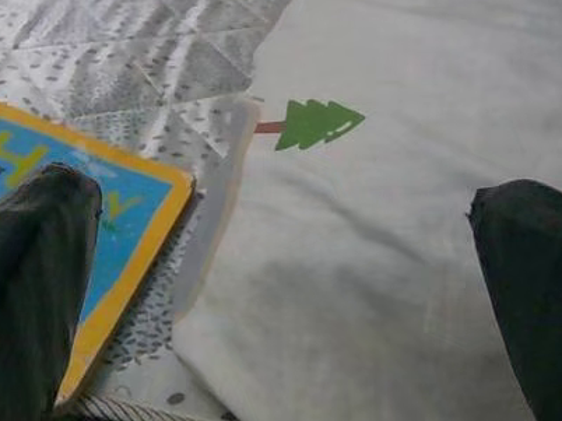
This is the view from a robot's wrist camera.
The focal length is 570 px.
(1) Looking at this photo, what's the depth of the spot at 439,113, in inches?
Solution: 10.6
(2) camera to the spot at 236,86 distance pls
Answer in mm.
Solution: 511
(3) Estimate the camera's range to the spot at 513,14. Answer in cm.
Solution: 31.4
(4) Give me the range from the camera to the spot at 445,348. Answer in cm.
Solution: 24.4
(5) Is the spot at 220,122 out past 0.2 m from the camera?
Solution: yes
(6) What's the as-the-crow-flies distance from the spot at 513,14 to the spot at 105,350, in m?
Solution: 0.283
